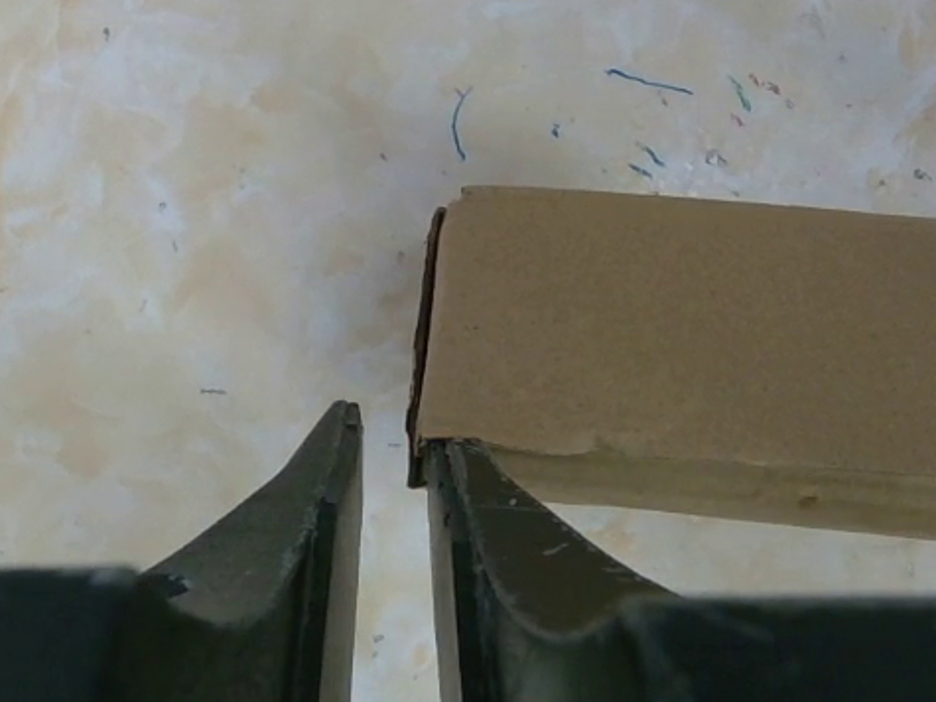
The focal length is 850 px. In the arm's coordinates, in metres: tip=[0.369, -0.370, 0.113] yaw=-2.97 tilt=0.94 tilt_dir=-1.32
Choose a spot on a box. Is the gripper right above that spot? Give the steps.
Box: pixel (887, 375)
Going straight down, the gripper lands at: (429, 408)
Gap right in the picture ≈ 0.078 m
Gap up in the picture ≈ 0.009 m
Picture right, in the arm's axes = (cos(yaw), sin(yaw)) = (cos(-2.97), sin(-2.97)) = (-0.985, -0.171)
Picture up, in the arm's axes = (-sin(yaw), cos(yaw)) = (0.171, -0.985)
Move = gap right × picture right + gap up × picture up = 0.078 × (-0.985, -0.171) + 0.009 × (0.171, -0.985) = (-0.075, -0.022) m
New position = tip + move = (0.369, -0.370) + (-0.075, -0.022) = (0.294, -0.392) m
Length of the move = √((-0.075)² + (-0.022)²) = 0.078 m
Lined up (within 0.02 m)? 0.078 ≥ 0.02, so no
